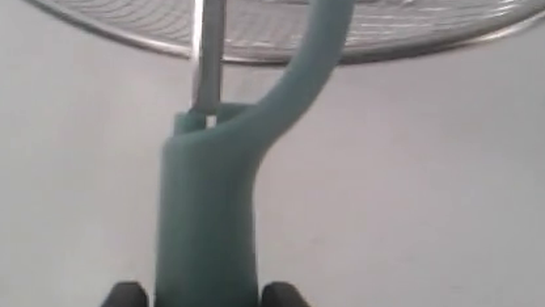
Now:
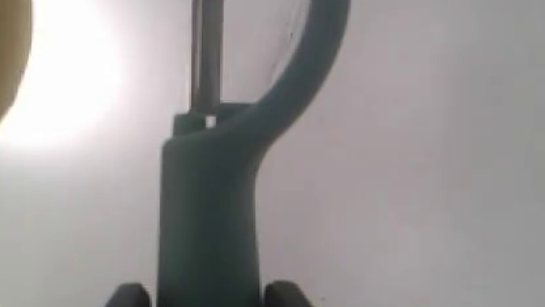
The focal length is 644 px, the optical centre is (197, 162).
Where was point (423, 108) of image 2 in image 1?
[32, 140]
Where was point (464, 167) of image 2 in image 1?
[52, 187]
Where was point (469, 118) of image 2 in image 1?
[59, 152]
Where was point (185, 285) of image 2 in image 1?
moved
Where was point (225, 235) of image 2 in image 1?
moved
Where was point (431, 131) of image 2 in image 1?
[35, 159]
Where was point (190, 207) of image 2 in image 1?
moved
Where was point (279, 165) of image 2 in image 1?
out of view
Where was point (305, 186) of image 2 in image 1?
out of view
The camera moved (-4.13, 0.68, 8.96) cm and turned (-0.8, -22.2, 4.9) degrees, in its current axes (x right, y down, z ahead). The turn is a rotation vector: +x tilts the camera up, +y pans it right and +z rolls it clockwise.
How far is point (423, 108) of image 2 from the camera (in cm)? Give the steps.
Match in image 1: (32, 140)
Lens distortion: small
With the camera's turn undone = (32, 140) rotated by (0.8, 22.2, -4.9) degrees = (284, 135)
Disparity in x = 284 - 423 = -139 px
Pixels from centre = 284 - 197 = 87 px
Depth = (focal length * move right - pixels from centre * move ahead) / disparity = (644 * (-4.13) - 87 * 8.96) / (-139) = (-2659.72 - 779.52) / (-139) = -3439.24 / (-139) = 24.7 cm
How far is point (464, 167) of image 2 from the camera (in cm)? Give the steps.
Match in image 1: (52, 187)
Lens distortion: small
With the camera's turn undone = (52, 187) rotated by (0.8, 22.2, -4.9) degrees = (307, 179)
Disparity in x = 307 - 464 = -157 px
Pixels from centre = 307 - 197 = 110 px
Depth = (focal length * move right - pixels from centre * move ahead) / disparity = (644 * (-4.13) - 110 * 8.96) / (-157) = (-2659.72 - 985.6) / (-157) = -3645.32 / (-157) = 23.2 cm
